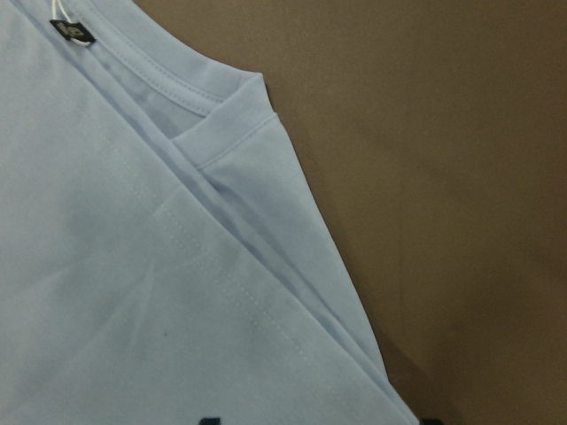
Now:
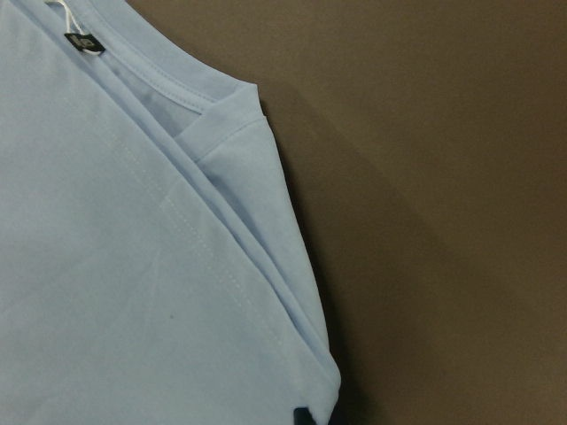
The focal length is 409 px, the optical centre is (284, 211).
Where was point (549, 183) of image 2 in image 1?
out of view
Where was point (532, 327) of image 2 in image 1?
out of view
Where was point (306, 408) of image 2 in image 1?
out of view
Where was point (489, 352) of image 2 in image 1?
out of view
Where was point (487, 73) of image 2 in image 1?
out of view
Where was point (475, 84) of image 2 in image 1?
out of view
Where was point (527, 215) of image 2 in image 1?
out of view
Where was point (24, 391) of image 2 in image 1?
out of view
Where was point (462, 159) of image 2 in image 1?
out of view
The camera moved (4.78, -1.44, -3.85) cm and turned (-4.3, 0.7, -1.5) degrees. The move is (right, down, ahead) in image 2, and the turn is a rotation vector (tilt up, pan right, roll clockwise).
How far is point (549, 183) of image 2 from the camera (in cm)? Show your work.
Match in image 1: out of view, so can't triangulate
Depth ≈ 18.2 cm
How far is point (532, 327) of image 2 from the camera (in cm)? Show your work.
Match in image 1: out of view, so can't triangulate
Depth ≈ 18.2 cm
